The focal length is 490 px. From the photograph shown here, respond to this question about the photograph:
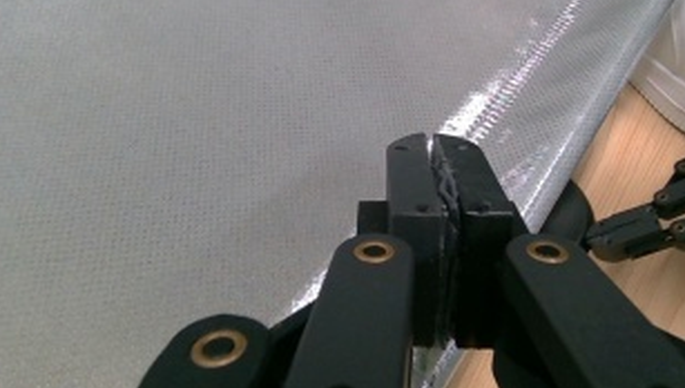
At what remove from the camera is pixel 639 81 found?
0.379 m

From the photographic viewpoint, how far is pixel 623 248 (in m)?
0.265

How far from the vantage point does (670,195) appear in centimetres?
25.7

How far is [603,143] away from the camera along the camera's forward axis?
1.183 feet

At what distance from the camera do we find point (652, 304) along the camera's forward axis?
30.4 cm

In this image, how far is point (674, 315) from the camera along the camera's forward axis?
302mm

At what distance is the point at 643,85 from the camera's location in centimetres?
37.6

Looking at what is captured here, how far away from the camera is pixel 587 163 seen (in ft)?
1.152
